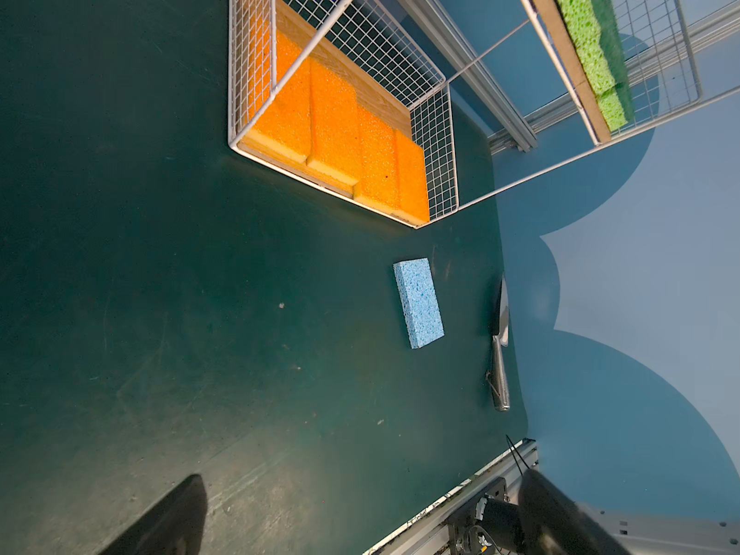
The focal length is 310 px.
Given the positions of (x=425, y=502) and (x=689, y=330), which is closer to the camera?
(x=425, y=502)

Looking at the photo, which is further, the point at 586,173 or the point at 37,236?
the point at 586,173

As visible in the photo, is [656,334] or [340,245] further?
[656,334]

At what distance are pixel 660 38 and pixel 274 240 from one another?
2.524 ft

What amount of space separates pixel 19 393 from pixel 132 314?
68 millimetres

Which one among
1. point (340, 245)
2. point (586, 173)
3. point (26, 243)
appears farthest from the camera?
point (586, 173)

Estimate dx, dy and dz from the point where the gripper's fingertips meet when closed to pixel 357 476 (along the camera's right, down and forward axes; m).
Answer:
(-0.012, 0.154, 0.246)

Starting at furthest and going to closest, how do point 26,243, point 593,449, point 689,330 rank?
1. point 593,449
2. point 689,330
3. point 26,243

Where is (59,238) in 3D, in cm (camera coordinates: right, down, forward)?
(-20.1, -2.3, 19.9)

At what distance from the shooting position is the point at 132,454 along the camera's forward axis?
20.4cm

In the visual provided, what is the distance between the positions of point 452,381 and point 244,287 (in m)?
0.37

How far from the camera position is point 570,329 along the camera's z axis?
699 mm

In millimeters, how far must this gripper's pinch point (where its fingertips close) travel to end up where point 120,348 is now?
209

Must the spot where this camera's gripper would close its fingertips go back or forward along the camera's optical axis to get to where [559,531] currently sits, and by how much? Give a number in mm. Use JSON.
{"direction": "back", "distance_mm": 22}

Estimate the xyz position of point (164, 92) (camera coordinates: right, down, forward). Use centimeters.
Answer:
(-17.0, -14.2, 26.2)

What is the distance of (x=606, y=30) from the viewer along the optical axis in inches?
8.64

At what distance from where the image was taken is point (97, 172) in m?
0.22

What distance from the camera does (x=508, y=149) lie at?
810 millimetres

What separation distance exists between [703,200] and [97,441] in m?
0.92

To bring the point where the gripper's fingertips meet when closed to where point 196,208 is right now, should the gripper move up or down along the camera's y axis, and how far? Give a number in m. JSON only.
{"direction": "up", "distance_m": 0.110}

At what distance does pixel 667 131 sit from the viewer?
634 millimetres

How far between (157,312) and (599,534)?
0.27m

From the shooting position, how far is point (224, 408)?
0.25m

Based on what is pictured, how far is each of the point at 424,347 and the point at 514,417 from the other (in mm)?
350

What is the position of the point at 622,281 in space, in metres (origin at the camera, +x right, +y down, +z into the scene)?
(0.521, 0.009, 0.652)

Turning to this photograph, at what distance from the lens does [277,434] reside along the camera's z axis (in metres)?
0.28

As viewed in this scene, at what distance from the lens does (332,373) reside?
33.6cm
